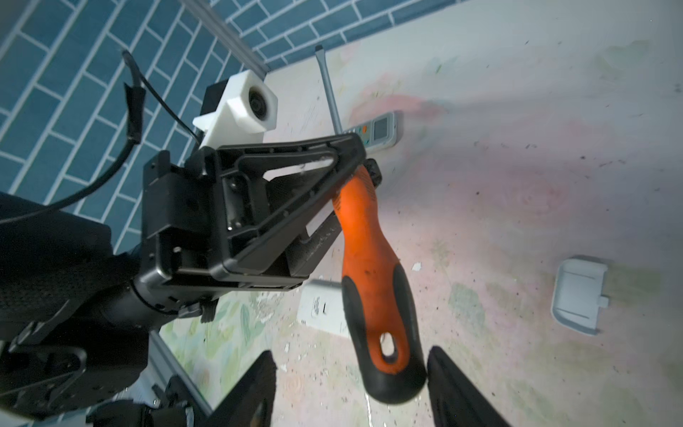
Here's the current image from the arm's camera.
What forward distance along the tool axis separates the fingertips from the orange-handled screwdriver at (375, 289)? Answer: Approximately 0.9 centimeters.
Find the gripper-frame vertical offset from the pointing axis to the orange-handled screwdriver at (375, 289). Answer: You'd move 2.6 centimeters up.
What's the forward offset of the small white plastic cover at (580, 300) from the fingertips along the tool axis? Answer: Roughly 9.3 centimeters.
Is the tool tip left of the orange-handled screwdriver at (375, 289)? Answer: Yes
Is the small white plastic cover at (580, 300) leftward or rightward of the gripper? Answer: The answer is right.
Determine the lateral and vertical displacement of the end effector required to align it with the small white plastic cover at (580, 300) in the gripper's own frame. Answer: It's 20.1 centimeters right and 6.0 centimeters down in the gripper's frame.
